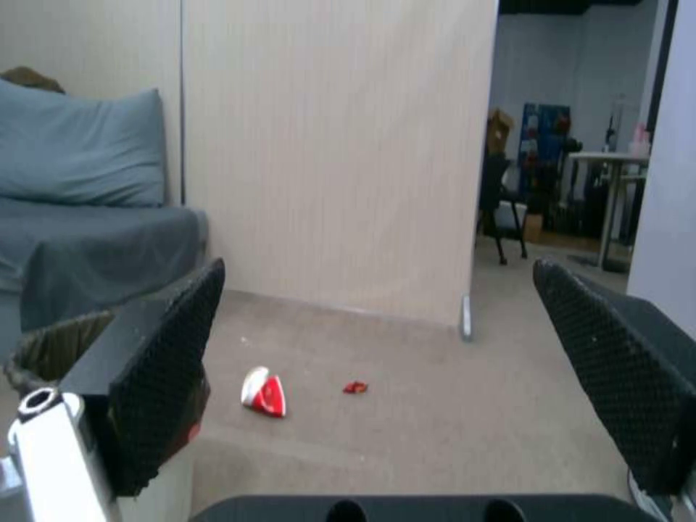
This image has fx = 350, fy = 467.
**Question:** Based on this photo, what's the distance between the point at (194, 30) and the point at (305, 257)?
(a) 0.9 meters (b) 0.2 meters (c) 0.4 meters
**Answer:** (a) 0.9 meters

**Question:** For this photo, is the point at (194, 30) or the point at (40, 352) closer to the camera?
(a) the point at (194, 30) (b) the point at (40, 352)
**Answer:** (b) the point at (40, 352)

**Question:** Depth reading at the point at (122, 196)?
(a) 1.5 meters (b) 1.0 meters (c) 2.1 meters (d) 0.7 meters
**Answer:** (a) 1.5 meters

